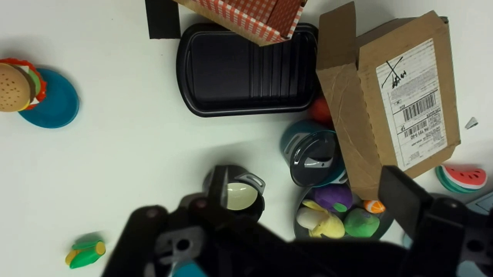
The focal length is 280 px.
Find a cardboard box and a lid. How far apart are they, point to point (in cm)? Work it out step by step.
Cardboard box: pixel (386, 70), depth ~ 41.1 cm
Lid: pixel (242, 78), depth ~ 49.3 cm
Offset in the image plane ~ 21.1 cm
Depth offset = 49.3 - 41.1 = 8.2 cm
Distance = sqrt(offset in the image plane**2 + depth offset**2) = sqrt(21.1**2 + 8.2**2) = 22.6 cm
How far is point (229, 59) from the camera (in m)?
0.475
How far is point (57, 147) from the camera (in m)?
0.492
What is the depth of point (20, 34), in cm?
41.3
